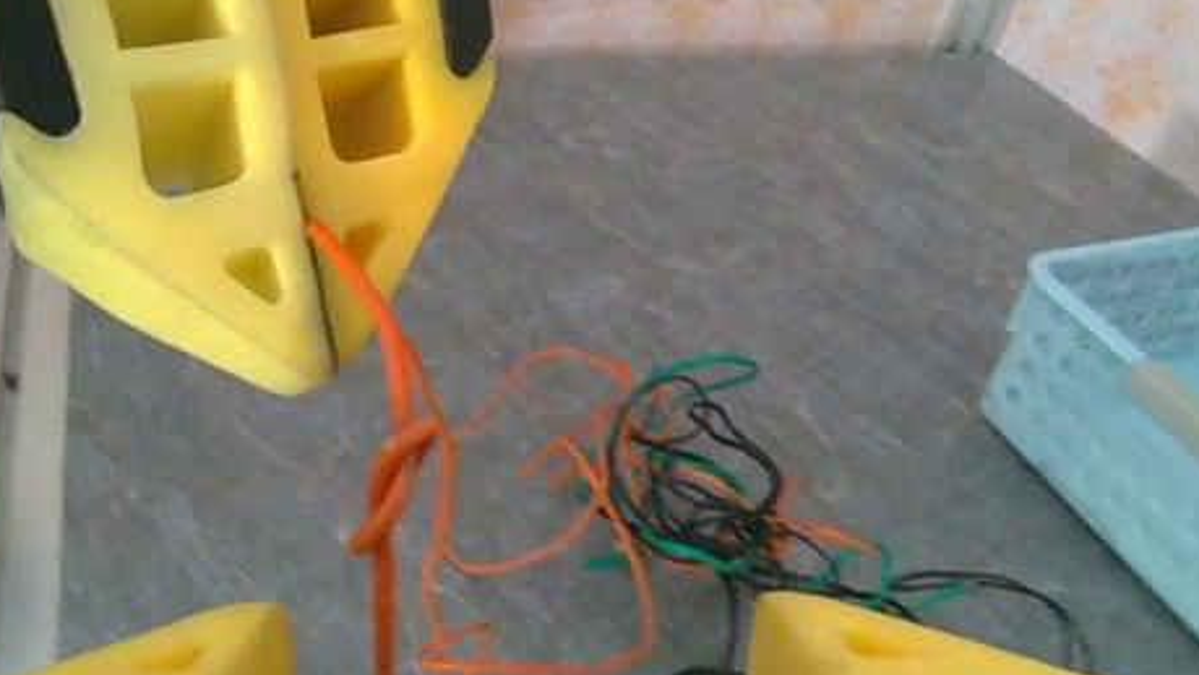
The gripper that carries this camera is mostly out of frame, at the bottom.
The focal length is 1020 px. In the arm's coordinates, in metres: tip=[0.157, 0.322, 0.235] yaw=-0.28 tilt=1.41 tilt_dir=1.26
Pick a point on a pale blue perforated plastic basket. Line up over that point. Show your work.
Pale blue perforated plastic basket: pixel (1169, 392)
Spot straight below the gripper: below the image
Gap right in the image ≈ 0.256 m
Gap up in the image ≈ 0.212 m
Image right, in the arm's axes = (cos(yaw), sin(yaw)) = (cos(-0.28), sin(-0.28)) = (0.961, -0.276)
Image up, in the arm's axes = (-sin(yaw), cos(yaw)) = (0.276, 0.961)
Move = gap right × image right + gap up × image up = 0.256 × (0.961, -0.276) + 0.212 × (0.276, 0.961) = (0.305, 0.133) m
Target = tip + move = (0.157, 0.322) + (0.305, 0.133) = (0.462, 0.455) m
Length of the move = √(0.305² + 0.133²) = 0.333 m
Lined up already (within 0.02 m)? 0.333 ≥ 0.02, so no
